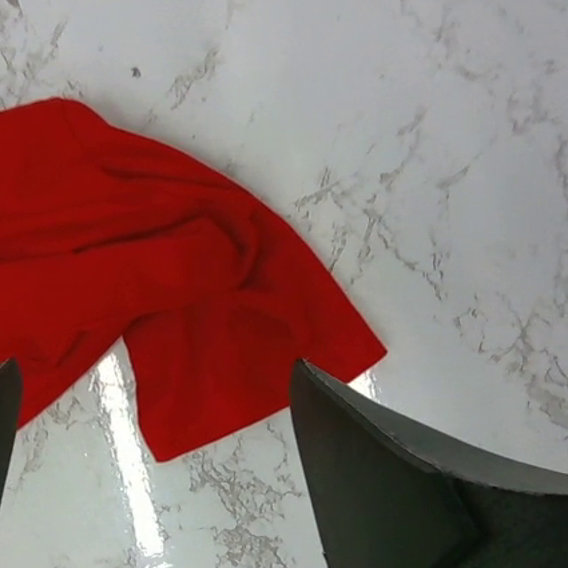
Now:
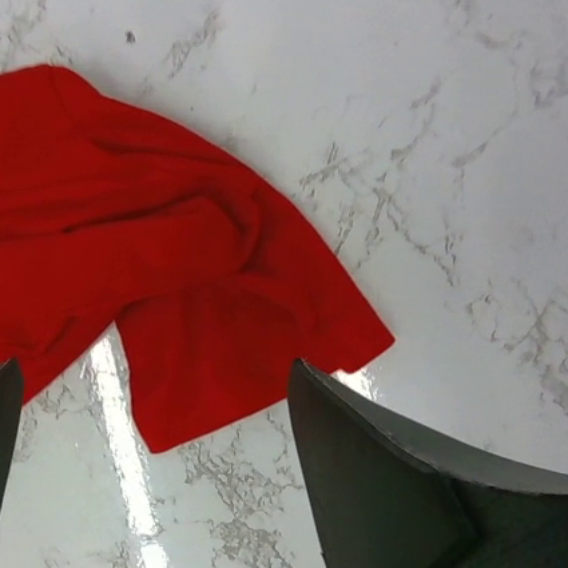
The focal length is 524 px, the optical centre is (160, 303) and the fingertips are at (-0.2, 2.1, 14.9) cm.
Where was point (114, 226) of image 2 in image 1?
[121, 246]
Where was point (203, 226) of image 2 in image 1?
[205, 246]
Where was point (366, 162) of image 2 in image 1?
[357, 185]
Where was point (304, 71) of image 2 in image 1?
[297, 102]
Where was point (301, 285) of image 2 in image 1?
[297, 300]
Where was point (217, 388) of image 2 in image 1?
[219, 399]
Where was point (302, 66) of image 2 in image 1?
[296, 97]
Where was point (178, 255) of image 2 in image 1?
[181, 273]
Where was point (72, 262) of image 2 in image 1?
[82, 280]
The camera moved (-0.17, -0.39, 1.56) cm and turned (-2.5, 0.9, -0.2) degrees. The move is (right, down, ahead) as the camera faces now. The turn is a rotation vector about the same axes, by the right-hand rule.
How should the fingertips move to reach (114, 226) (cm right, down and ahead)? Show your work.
In image 1: (121, 246)
Lens distortion: small
Corrected for the turn = (121, 246) rotated by (2.5, -0.9, 0.2) degrees = (113, 222)
Shift in y = 222 - 226 = -4 px, too small to triangulate
Depth ~ 26.0 cm
Right of the camera = (x - centre x) * depth / focal length = (114 - 160) * 26.0 / 524 = -2.3 cm
Down from the camera = (y - centre y) * depth / focal length = (226 - 303) * 26.0 / 524 = -3.8 cm
From the fingertips = (right, down, depth) - fingertips = (-2.3, -3.8, 26.0) - (-0.2, 2.1, 14.9) = (-2.1, -5.9, 11.1) cm
Is that point where the fingertips would close? no
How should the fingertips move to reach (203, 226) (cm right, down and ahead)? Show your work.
In image 1: (205, 246)
Lens distortion: small
Corrected for the turn = (205, 246) rotated by (2.5, -0.9, 0.2) degrees = (197, 223)
Shift in x = 197 - 203 = -6 px, too small to triangulate
Depth ~ 25.2 cm
Right of the camera = (x - centre x) * depth / focal length = (203 - 160) * 25.2 / 524 = 2.1 cm
Down from the camera = (y - centre y) * depth / focal length = (226 - 303) * 25.2 / 524 = -3.7 cm
From the fingertips = (right, down, depth) - fingertips = (2.1, -3.7, 25.2) - (-0.2, 2.1, 14.9) = (2.3, -5.8, 10.3) cm
Is that point where the fingertips would close? no
